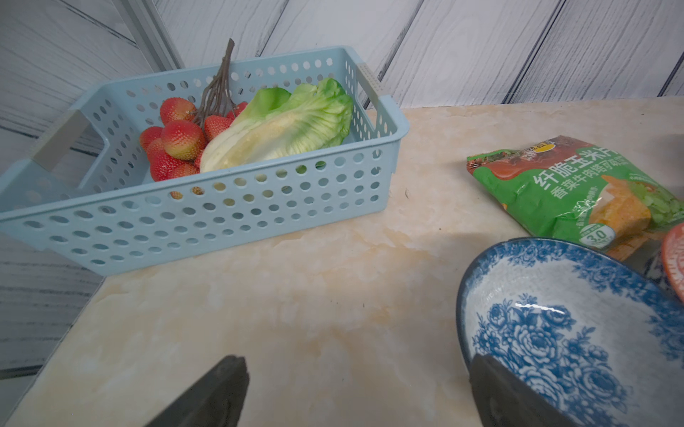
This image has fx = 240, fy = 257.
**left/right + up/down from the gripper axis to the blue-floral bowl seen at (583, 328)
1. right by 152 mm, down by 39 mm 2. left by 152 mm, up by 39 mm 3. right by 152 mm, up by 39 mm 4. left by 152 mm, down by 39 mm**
1. right by 152 mm, down by 39 mm

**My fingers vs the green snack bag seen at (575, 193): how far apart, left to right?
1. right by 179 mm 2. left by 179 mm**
1. right by 179 mm

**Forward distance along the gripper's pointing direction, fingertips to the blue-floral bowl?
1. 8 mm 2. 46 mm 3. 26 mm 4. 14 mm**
2. 46 mm

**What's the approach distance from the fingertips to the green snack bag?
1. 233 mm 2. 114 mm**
2. 114 mm

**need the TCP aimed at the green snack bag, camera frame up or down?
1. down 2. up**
2. up

